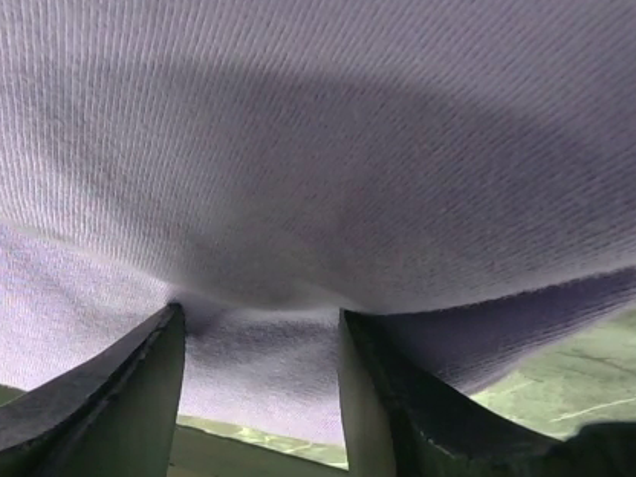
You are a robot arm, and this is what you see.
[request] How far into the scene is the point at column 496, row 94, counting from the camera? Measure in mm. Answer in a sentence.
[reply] In this image, the depth of the point at column 496, row 94 is roughly 78 millimeters.
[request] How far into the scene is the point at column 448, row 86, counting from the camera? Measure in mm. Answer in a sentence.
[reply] In this image, the depth of the point at column 448, row 86 is roughly 78 millimeters.
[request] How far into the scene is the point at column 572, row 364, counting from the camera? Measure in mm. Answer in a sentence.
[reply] In this image, the depth of the point at column 572, row 364 is roughly 161 millimeters.
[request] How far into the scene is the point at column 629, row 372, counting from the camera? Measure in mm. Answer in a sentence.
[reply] In this image, the depth of the point at column 629, row 372 is roughly 158 millimeters.
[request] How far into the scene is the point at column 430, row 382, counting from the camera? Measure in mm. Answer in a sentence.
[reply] In this image, the depth of the point at column 430, row 382 is roughly 95 millimeters.
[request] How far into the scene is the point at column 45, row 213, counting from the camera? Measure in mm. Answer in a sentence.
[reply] In this image, the depth of the point at column 45, row 213 is roughly 106 millimeters.
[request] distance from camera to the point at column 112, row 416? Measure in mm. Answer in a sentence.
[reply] The depth of the point at column 112, row 416 is 86 millimeters.
